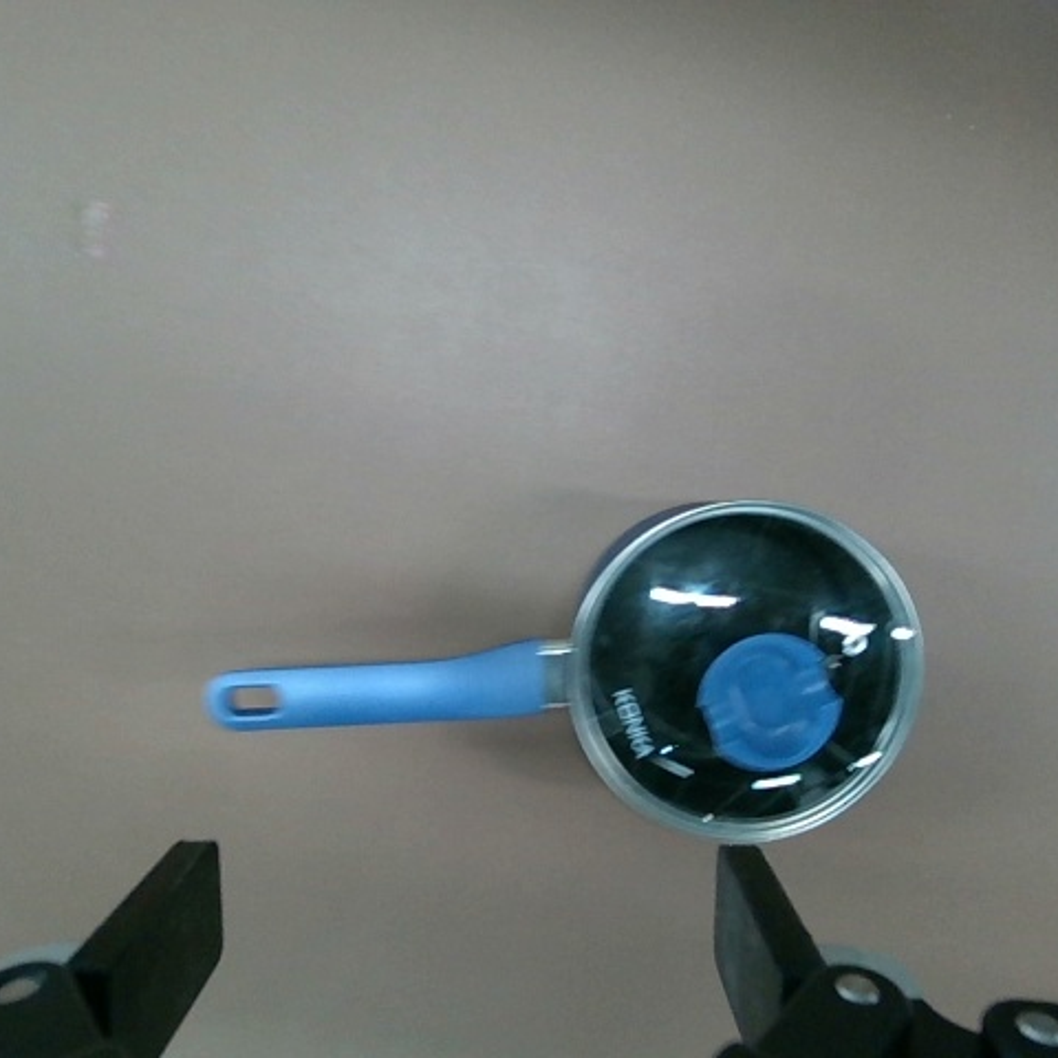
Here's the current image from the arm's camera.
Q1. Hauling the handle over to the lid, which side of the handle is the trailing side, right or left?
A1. Left

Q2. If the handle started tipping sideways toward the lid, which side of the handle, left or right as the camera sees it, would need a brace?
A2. Right

